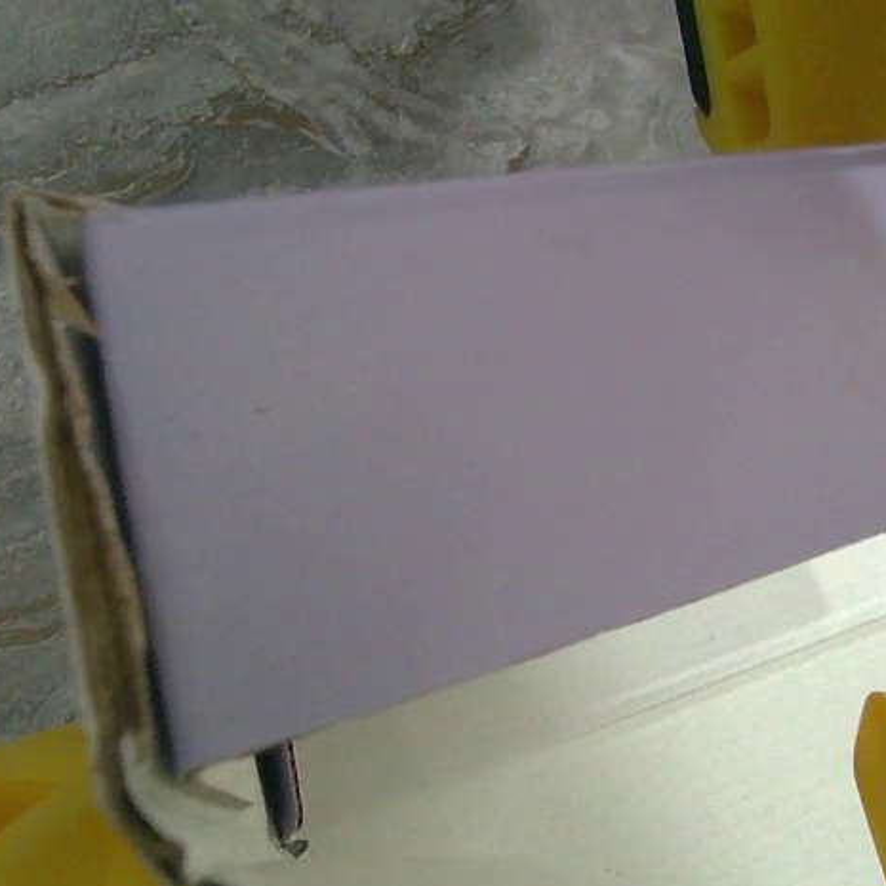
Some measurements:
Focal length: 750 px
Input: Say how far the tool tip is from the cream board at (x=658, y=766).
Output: ~101 millimetres
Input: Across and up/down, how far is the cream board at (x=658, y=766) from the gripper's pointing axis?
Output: 28 millimetres right; 74 millimetres down
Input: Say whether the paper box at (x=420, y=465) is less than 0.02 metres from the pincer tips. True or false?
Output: false
